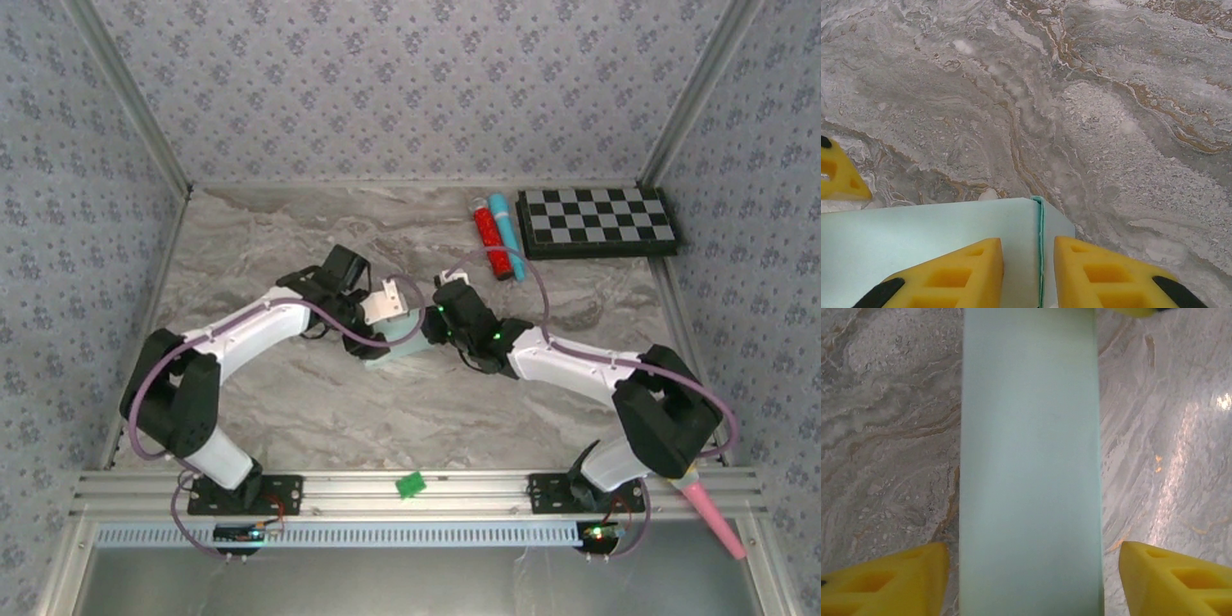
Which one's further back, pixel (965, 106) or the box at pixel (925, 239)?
pixel (965, 106)
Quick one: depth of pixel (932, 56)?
298 mm
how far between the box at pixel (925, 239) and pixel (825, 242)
59 mm
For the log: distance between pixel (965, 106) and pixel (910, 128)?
64 mm
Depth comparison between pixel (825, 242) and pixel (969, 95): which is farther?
pixel (969, 95)
